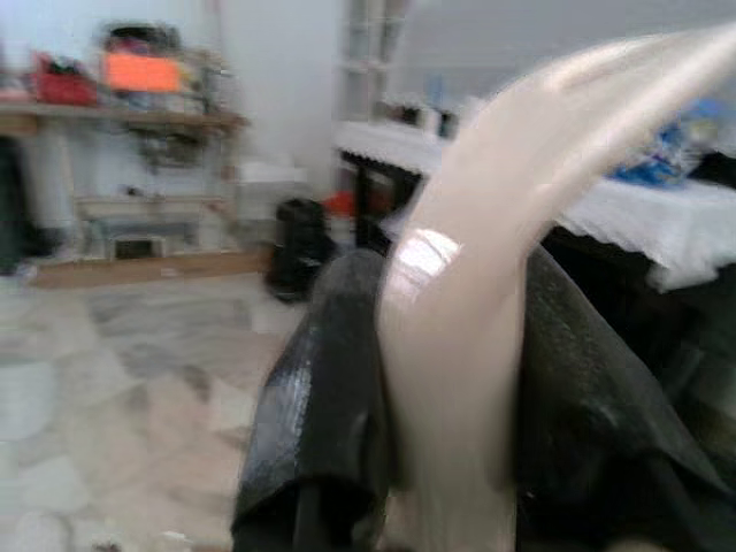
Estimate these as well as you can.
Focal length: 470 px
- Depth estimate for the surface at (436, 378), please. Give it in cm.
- About 5.9 centimetres from the camera.
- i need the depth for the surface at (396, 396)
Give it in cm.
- 6.2 centimetres from the camera.
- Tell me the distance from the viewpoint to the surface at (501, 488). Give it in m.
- Roughly 0.066 metres.
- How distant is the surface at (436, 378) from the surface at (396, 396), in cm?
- Straight line: 0.6 centimetres.
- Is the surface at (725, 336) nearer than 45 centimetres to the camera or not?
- no
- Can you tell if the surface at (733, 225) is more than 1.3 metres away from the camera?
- no
